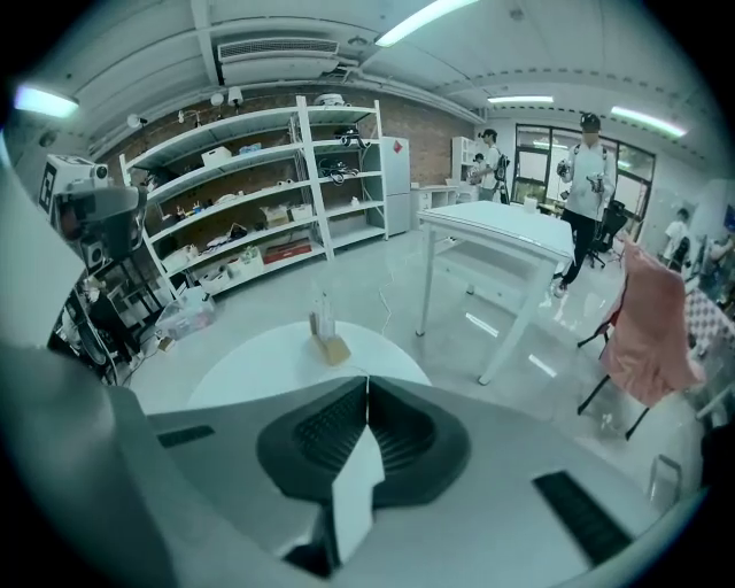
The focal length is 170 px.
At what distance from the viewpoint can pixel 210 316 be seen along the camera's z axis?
1.447 m

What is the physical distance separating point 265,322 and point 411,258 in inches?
66.60

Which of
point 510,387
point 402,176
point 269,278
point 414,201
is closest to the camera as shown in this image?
point 510,387

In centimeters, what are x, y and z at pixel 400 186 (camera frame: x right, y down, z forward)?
(49.7, -154.2, 234.3)

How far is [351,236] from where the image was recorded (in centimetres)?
247.4

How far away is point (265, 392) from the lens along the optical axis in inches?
10.70

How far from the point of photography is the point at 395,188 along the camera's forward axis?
232.1 centimetres

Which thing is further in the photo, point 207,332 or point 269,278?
point 269,278

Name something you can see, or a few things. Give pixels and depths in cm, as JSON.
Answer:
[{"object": "small wooden holder", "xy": [330, 345], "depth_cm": 27.6}, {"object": "table", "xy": [263, 362], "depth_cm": 31.8}]

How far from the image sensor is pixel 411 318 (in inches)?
48.82

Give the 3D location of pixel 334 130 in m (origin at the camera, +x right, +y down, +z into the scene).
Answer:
(-0.463, -2.293, 1.945)

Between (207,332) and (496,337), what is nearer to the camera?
(496,337)

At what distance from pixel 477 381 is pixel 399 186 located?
2.567 m

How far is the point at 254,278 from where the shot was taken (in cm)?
207.4

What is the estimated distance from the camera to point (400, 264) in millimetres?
1937

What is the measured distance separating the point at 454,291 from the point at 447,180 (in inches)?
128.93

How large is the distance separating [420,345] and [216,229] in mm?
2690

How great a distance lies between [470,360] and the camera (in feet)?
2.941
